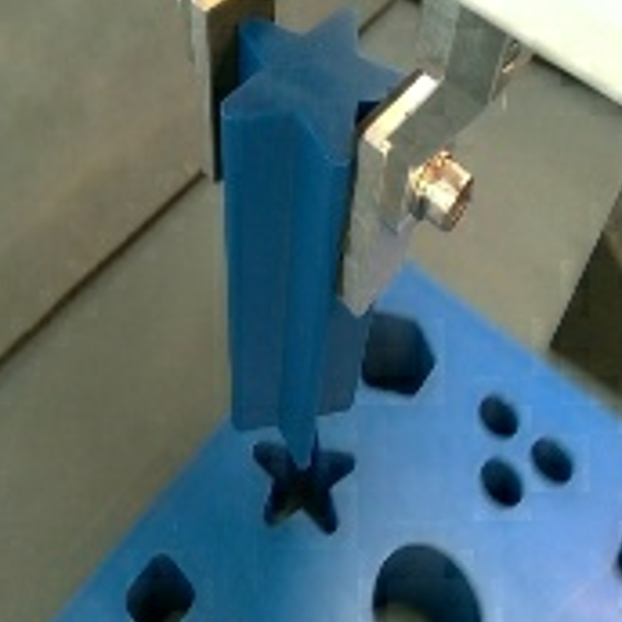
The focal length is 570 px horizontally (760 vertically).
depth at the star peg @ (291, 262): 14.1 cm
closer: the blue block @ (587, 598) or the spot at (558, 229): the blue block @ (587, 598)
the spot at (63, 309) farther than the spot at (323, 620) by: 13.3 cm
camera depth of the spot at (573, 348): 35.5 cm
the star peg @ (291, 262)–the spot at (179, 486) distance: 13.5 cm
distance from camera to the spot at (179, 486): 24.5 cm
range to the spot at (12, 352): 33.4 cm
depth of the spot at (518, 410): 27.8 cm
